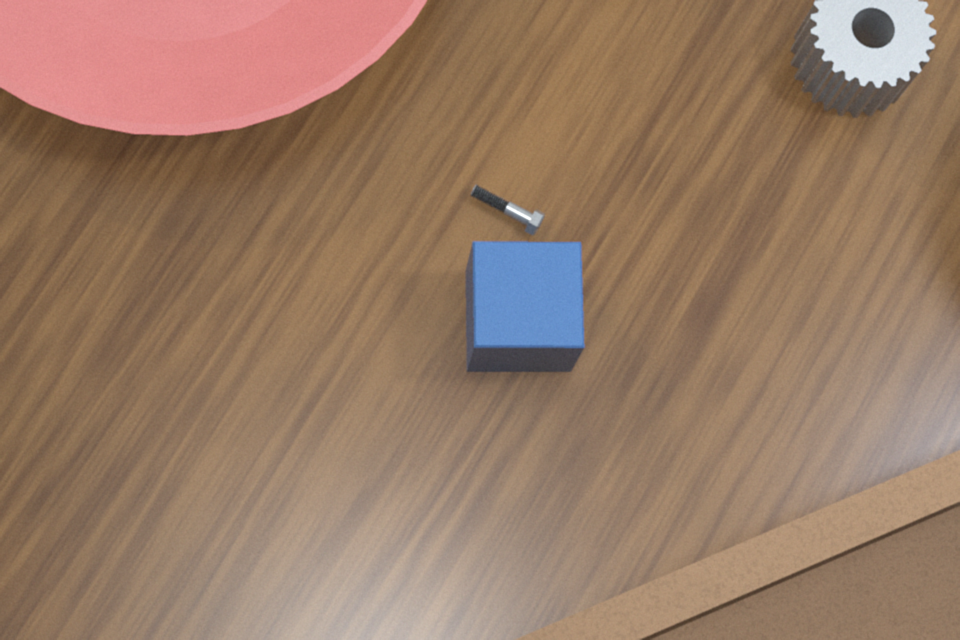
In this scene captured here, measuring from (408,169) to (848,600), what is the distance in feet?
0.55

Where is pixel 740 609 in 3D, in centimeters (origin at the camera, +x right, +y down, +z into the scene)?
(6.8, 7.6, 47.6)

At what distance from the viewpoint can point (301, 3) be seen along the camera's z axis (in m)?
0.51

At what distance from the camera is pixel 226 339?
487mm

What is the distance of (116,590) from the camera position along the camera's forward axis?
0.47m

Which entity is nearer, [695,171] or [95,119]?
[95,119]

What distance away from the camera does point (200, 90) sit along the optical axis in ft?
1.60

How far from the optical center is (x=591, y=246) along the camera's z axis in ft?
1.65

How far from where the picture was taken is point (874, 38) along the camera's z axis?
0.52m

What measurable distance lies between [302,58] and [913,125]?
0.17 meters

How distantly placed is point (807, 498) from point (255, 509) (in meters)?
0.15

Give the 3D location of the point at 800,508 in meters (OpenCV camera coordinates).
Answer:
(0.086, 0.050, 0.488)

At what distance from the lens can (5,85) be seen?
476mm

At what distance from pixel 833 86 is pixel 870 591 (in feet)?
0.46

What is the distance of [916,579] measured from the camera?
48.2 cm
